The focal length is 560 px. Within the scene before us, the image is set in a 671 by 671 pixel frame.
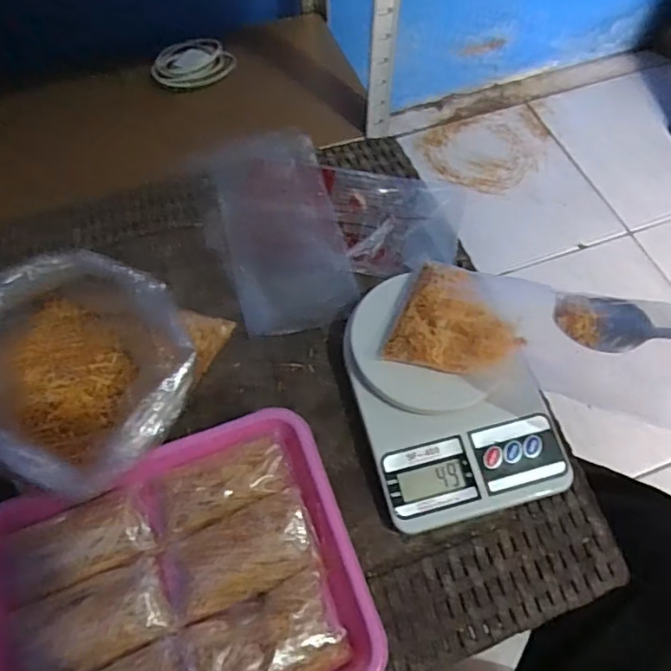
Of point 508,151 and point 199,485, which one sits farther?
point 508,151

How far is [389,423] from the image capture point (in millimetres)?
388

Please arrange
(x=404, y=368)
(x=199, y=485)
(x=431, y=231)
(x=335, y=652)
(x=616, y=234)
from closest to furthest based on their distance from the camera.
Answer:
(x=335, y=652) < (x=199, y=485) < (x=404, y=368) < (x=431, y=231) < (x=616, y=234)

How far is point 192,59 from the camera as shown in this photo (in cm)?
79.1

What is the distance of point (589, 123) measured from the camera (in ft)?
3.886

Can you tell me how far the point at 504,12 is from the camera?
43.64 inches

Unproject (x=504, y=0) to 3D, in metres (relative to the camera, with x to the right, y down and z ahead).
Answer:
(0.333, -0.658, 1.091)

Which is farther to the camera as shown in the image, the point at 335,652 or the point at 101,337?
the point at 101,337

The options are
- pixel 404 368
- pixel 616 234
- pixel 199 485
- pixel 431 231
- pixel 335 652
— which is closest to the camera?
pixel 335 652

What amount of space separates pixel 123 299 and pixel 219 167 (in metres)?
0.186

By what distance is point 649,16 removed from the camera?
1.190 metres

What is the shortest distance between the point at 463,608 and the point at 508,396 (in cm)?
14.2

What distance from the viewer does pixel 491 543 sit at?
37.1 centimetres

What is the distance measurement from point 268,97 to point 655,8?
90.3 cm

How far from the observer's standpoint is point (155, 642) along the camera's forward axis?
0.324 m

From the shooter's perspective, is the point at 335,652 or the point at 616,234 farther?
the point at 616,234

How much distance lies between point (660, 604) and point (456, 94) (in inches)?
42.73

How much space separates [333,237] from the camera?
0.485 meters

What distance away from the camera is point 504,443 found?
385mm

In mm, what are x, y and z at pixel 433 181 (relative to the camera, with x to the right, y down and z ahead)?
(194, -303, 1095)

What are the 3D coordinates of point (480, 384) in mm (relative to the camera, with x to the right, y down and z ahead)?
(102, 34, 389)

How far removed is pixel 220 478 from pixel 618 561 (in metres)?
0.269

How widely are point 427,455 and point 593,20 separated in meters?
1.199
